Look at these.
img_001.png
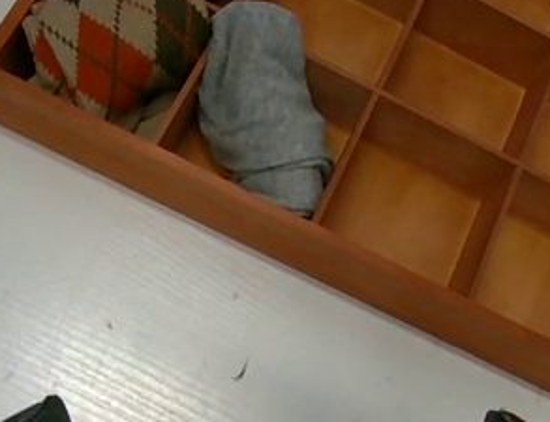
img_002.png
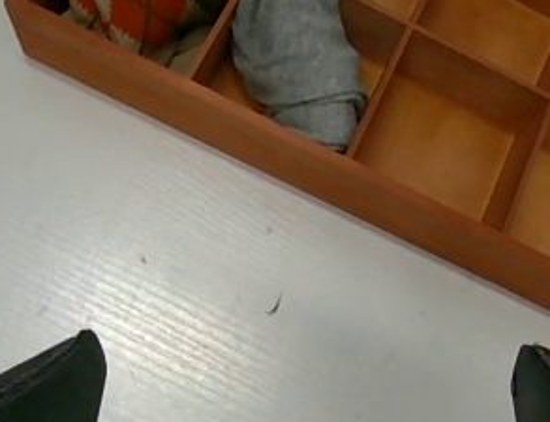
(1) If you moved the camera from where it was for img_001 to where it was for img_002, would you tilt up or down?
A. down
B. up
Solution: A
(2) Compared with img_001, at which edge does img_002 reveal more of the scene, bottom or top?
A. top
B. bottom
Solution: B
